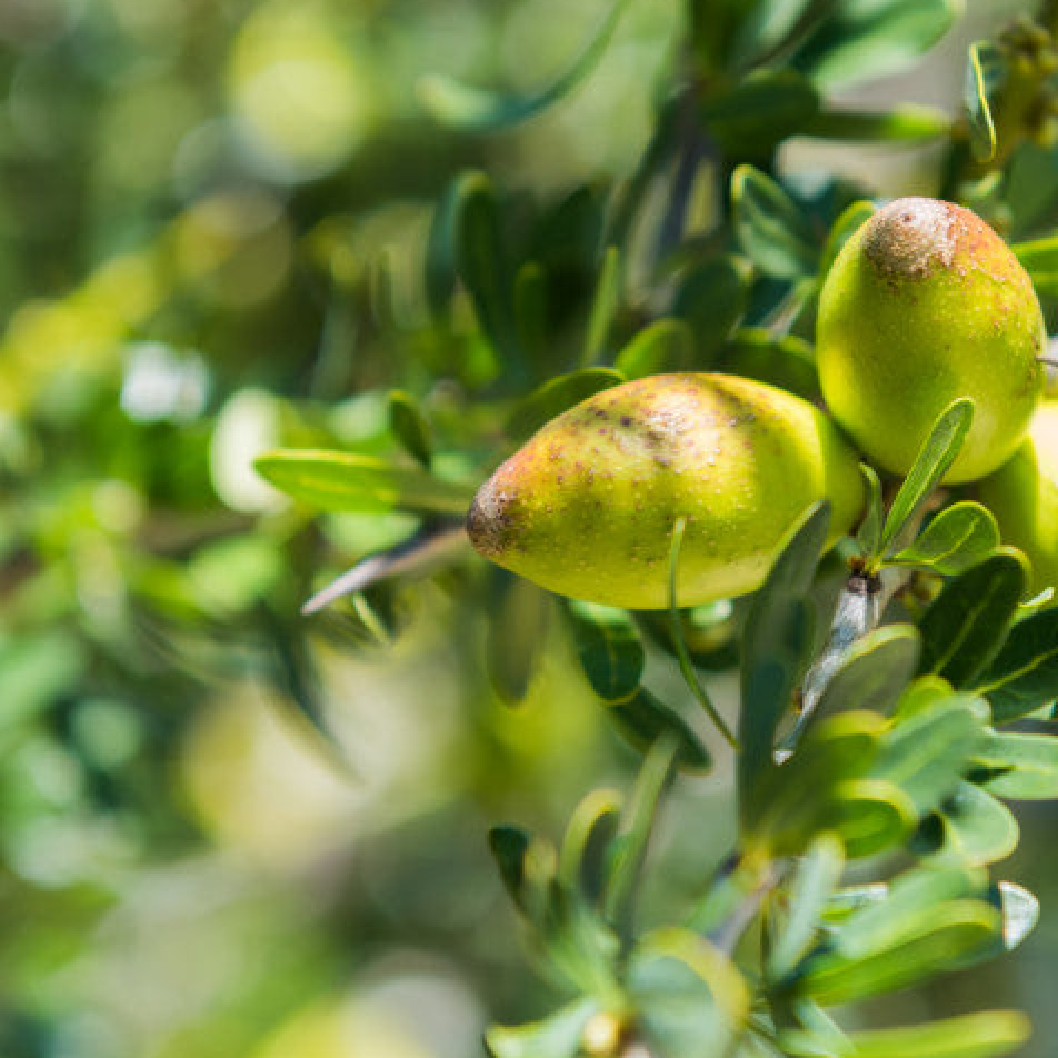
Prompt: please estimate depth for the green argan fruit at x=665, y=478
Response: about 16.2 cm

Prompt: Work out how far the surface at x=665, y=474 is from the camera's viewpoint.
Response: about 16.2 cm

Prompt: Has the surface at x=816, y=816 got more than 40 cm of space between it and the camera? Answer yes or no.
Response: no

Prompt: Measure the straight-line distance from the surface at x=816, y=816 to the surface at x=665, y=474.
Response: about 2.9 cm

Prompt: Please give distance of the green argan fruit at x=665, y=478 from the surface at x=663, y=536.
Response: about 0.5 cm

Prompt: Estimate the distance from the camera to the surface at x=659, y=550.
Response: about 16.4 cm

